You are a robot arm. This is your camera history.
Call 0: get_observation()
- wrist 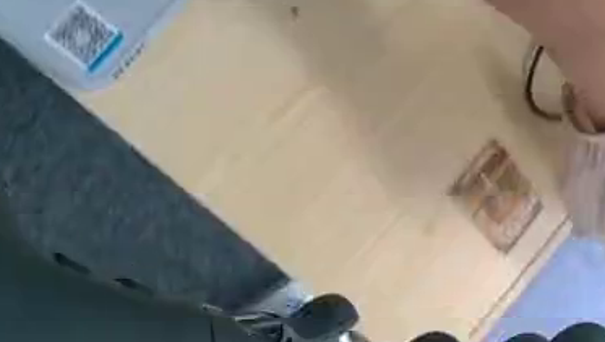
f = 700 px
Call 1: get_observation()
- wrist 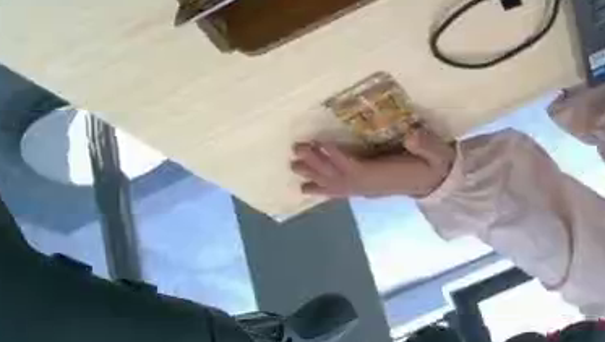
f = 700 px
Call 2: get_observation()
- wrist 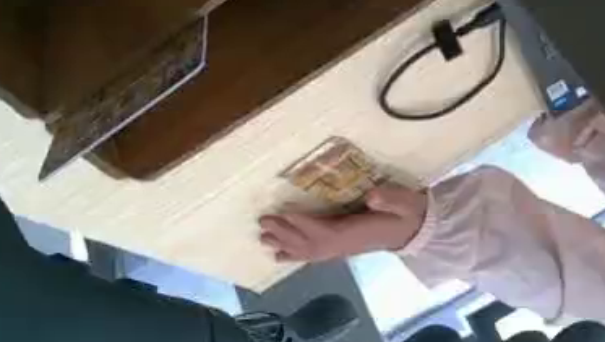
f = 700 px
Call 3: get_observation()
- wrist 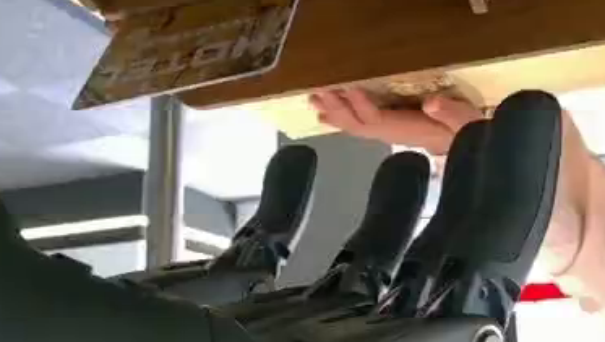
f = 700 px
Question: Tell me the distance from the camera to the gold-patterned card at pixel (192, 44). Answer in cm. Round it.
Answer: About 17 centimeters.

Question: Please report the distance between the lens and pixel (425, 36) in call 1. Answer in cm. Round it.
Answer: About 48 centimeters.

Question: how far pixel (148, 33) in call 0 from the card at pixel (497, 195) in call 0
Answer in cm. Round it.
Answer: About 29 centimeters.

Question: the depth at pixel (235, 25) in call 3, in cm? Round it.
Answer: About 17 centimeters.

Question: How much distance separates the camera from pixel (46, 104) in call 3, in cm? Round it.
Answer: About 243 centimeters.

